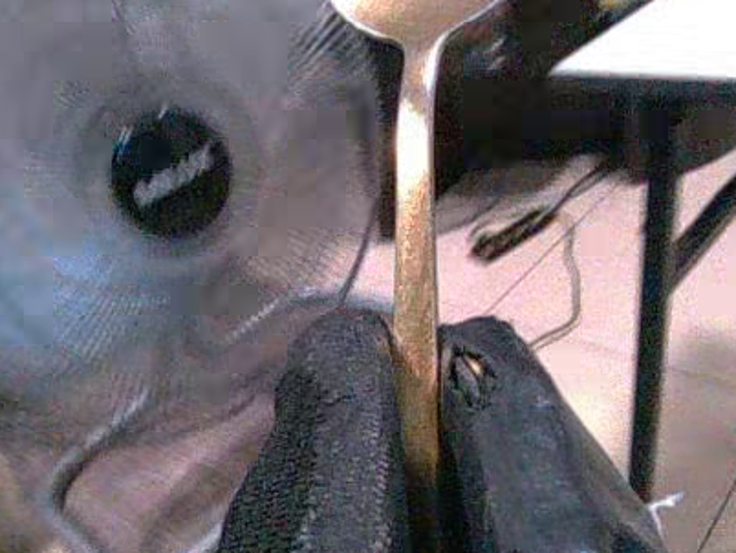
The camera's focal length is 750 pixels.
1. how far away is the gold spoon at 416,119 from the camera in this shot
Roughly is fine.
About 11cm.
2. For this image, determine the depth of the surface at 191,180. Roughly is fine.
About 56cm.
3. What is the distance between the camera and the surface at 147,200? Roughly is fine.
About 54cm.
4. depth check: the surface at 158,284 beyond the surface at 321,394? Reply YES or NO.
YES.
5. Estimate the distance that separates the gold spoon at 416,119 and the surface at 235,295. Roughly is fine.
About 54cm.
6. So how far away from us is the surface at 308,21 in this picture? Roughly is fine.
About 62cm.
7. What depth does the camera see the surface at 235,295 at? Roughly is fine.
About 64cm.
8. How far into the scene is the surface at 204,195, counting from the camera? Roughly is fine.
About 57cm.
